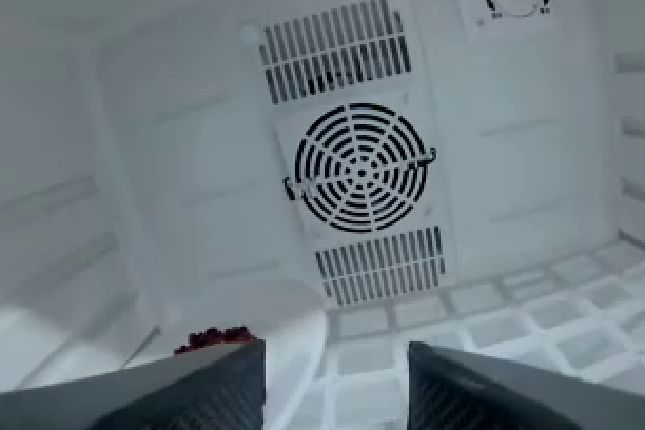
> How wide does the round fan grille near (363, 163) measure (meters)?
Roughly 0.083 meters.
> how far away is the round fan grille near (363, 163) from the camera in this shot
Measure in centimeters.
Roughly 19.0 centimeters.
